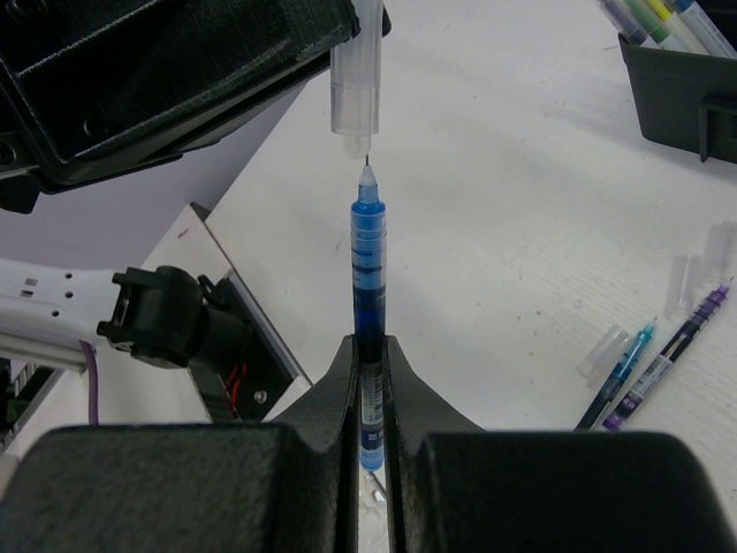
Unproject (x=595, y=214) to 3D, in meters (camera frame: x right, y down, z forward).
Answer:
(0.167, -0.053, 0.345)

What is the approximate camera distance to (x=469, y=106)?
45.7 centimetres

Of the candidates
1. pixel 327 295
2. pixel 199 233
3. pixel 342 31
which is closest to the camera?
pixel 342 31

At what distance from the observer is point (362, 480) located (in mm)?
373

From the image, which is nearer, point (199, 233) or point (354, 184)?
point (354, 184)

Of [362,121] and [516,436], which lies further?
[362,121]

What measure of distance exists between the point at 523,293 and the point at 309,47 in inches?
11.91

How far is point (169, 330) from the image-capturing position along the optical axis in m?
0.404

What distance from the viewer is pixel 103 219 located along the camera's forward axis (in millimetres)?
637

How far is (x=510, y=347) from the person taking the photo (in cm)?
34.7

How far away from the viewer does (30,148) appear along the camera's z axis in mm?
107

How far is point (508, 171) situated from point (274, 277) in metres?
0.288

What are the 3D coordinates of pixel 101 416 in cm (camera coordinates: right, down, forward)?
(-39.3, 18.9, 63.8)

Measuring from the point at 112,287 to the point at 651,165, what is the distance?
1.480ft

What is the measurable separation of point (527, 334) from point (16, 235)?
643 mm

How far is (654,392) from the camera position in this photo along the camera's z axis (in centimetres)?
28.4

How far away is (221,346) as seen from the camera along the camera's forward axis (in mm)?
467

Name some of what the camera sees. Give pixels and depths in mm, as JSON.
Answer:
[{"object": "tray", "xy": [681, 85], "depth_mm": 271}, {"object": "blue pen", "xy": [369, 264], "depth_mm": 123}, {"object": "cap", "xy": [355, 82], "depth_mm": 94}, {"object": "purple pen", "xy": [674, 343], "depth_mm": 282}]
